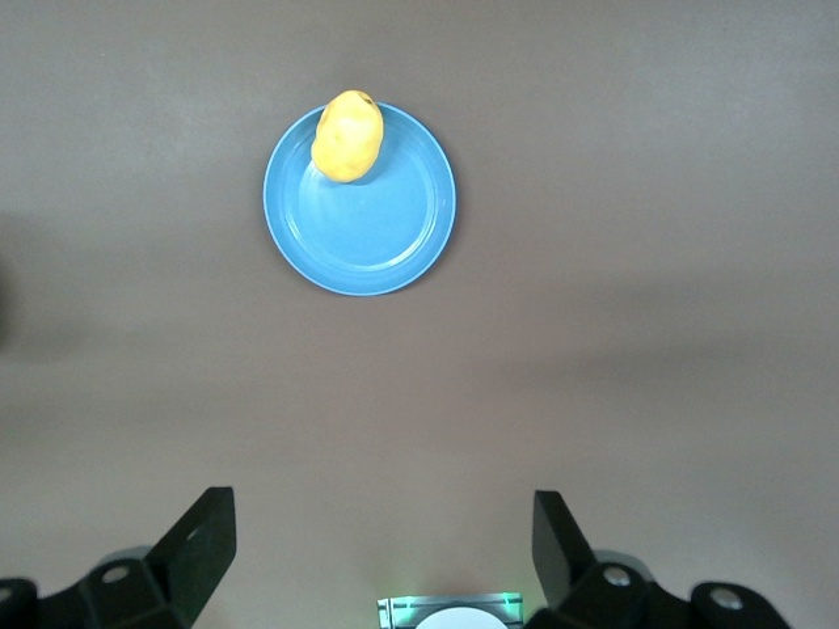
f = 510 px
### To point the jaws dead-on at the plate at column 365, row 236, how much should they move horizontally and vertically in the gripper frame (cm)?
4.8 to the left; 10.1 up

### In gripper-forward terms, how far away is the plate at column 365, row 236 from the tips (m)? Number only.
0.400

